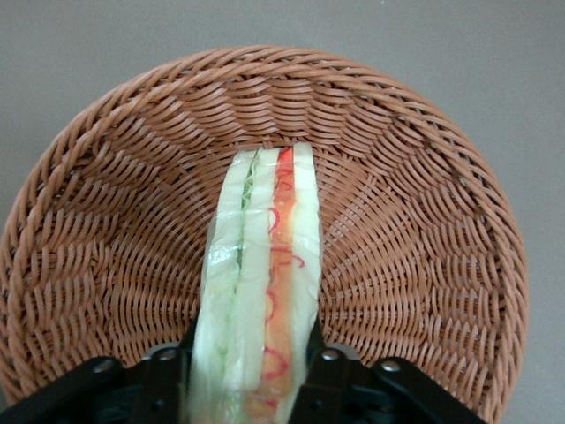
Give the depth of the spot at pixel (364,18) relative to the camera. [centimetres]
22.1 centimetres
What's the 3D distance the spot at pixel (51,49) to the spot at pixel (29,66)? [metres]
0.018 metres
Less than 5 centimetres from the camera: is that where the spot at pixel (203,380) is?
No
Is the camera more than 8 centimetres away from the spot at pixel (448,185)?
Yes
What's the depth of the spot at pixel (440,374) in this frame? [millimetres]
222 millimetres
